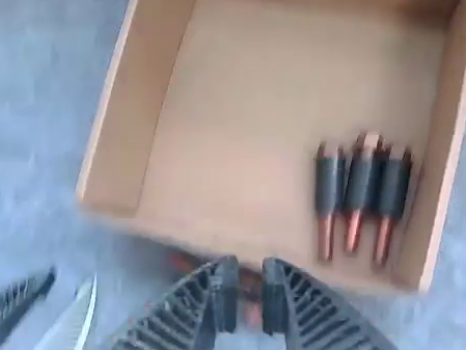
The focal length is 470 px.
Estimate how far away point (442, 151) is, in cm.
24.0
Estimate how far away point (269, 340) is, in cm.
28.9
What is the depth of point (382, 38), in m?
0.297
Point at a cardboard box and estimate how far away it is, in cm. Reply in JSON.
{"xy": [253, 57], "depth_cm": 30.9}
